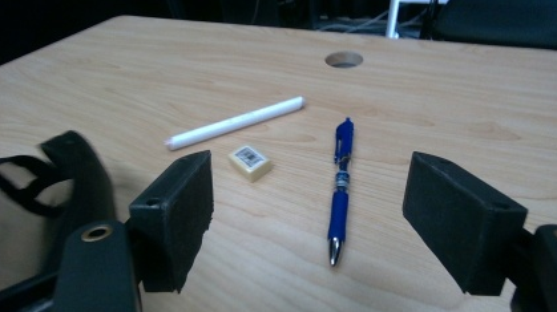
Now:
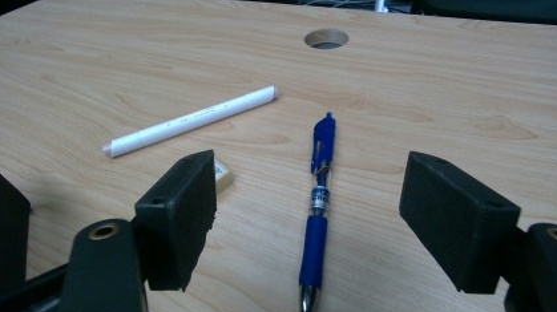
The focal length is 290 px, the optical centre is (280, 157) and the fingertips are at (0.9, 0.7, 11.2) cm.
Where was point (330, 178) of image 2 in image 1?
[350, 167]
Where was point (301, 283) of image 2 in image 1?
[329, 238]
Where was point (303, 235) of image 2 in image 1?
[329, 207]
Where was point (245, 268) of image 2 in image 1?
[284, 230]
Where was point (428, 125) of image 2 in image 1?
[430, 128]
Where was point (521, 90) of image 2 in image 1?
[510, 102]
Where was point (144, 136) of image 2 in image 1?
[195, 134]
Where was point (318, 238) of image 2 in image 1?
[342, 207]
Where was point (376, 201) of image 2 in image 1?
[388, 184]
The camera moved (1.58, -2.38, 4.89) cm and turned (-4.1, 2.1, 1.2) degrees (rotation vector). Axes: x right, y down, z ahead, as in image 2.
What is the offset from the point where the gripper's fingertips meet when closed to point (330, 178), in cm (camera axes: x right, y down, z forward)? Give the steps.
Same point in image 1: (350, 167)
Lens distortion: small
Without the rotation = (350, 167) rotated by (4.1, -2.1, -1.2) degrees = (339, 145)
Parallax in y = 145 - 178 = -33 px
Pixels from centre = 145 - 157 = -12 px
Depth = (focal length · move down - pixels from centre · move ahead) / parallax = (290 · (-2.38) - (-12) · 4.89) / (-33) = (-690.2 - (-58.68)) / (-33) = -631.52 / (-33) = 19.1 cm
Right of the camera = (x - centre x) · depth / focal length = (330 - 280) · 19.1 / 290 = 3.3 cm
Down from the camera = (y - centre y) · depth / focal length = (178 - 157) · 19.1 / 290 = 1.4 cm
Offset = (right, down, depth) - fingertips = (3.3, 1.4, 19.1) - (0.9, 0.7, 11.2) = (2.4, 0.7, 7.9) cm
Between the fingers? no
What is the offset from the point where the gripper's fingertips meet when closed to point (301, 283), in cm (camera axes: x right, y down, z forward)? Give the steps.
Same point in image 1: (329, 238)
Lens distortion: small
Without the rotation = (329, 238) rotated by (4.1, -2.1, -1.2) degrees = (319, 215)
Parallax in y = 215 - 283 = -68 px
Pixels from centre = 215 - 157 = 58 px
Depth = (focal length · move down - pixels from centre · move ahead) / parallax = (290 · (-2.38) - 58 · 4.89) / (-68) = (-690.2 - 283.62) / (-68) = -973.82 / (-68) = 14.3 cm
Right of the camera = (x - centre x) · depth / focal length = (301 - 280) · 14.3 / 290 = 1.0 cm
Down from the camera = (y - centre y) · depth / focal length = (283 - 157) · 14.3 / 290 = 6.2 cm
Offset = (right, down, depth) - fingertips = (1.0, 6.2, 14.3) - (0.9, 0.7, 11.2) = (0.1, 5.5, 3.1) cm
Between the fingers? no
